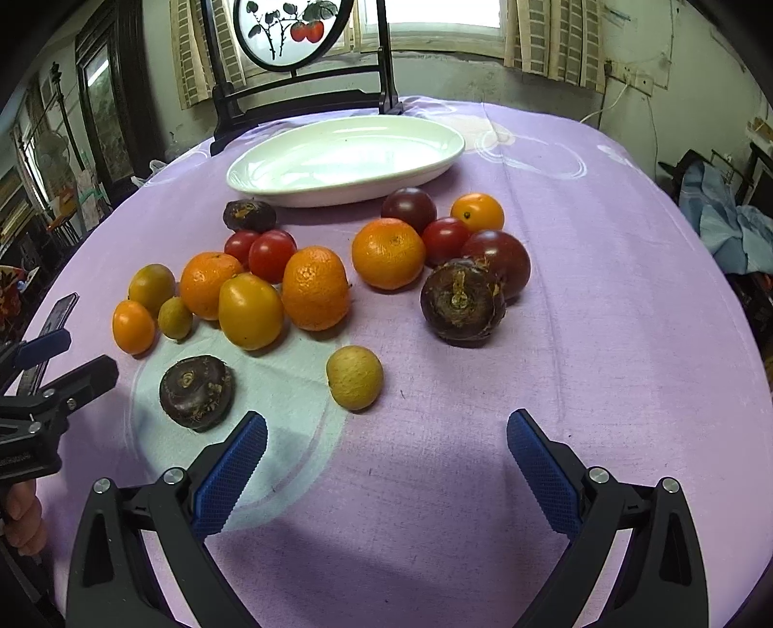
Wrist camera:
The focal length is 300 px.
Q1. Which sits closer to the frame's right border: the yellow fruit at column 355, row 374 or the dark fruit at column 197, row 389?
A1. the yellow fruit

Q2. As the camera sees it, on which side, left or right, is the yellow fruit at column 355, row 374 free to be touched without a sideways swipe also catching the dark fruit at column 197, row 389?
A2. right

